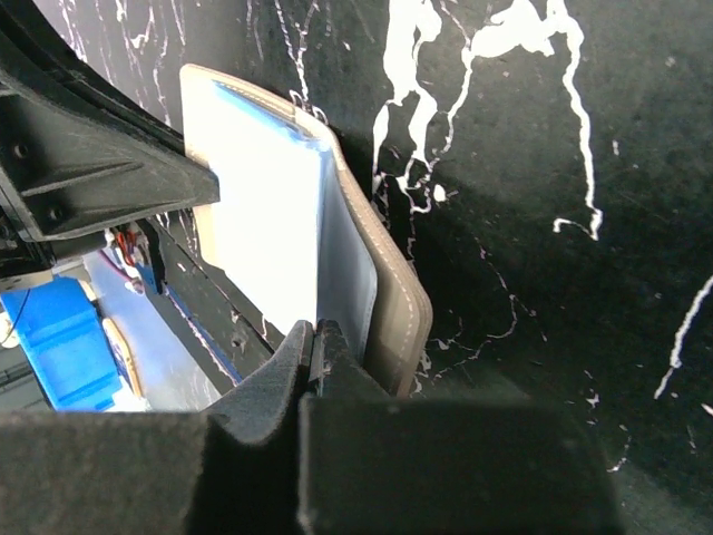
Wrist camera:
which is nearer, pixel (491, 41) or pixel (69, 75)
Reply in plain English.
Pixel (491, 41) and pixel (69, 75) differ in depth, and the closer of them is pixel (491, 41).
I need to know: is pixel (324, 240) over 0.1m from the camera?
Yes.
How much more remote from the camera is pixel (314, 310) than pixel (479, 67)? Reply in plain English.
With pixel (479, 67) set to zero depth, pixel (314, 310) sits at 0.062m.
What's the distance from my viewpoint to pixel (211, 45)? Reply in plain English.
The distance from the camera to pixel (211, 45) is 0.198m.
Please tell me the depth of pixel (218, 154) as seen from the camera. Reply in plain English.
From the viewpoint of this photo, pixel (218, 154) is 0.200m away.
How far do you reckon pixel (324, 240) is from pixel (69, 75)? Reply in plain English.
The distance separating pixel (324, 240) and pixel (69, 75) is roughly 0.129m.
